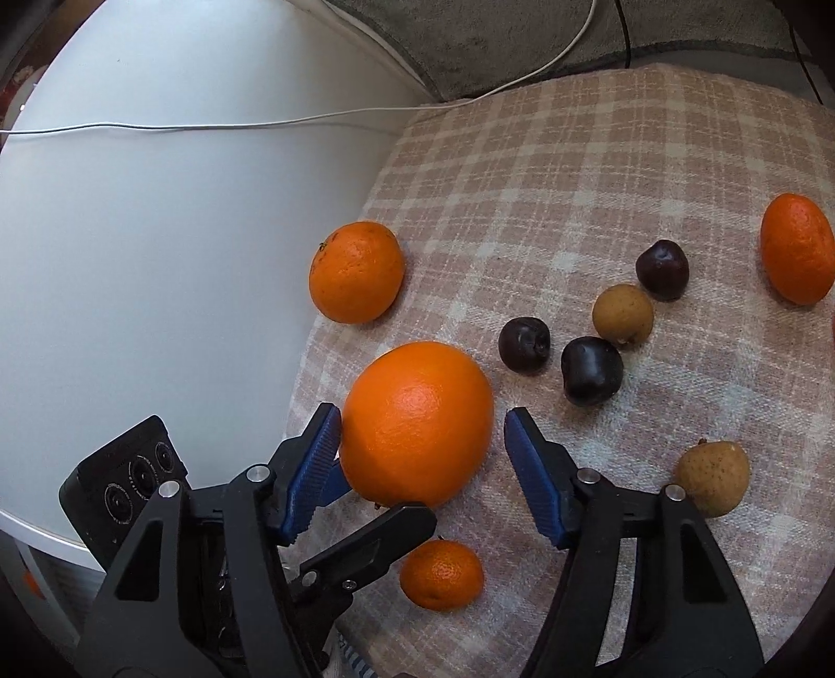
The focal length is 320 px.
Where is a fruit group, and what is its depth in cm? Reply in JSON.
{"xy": [442, 575], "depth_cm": 10.3}
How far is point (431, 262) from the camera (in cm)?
20.9
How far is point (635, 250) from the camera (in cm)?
11.9
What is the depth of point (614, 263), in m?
0.125
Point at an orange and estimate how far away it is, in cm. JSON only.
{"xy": [358, 269], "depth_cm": 19.2}
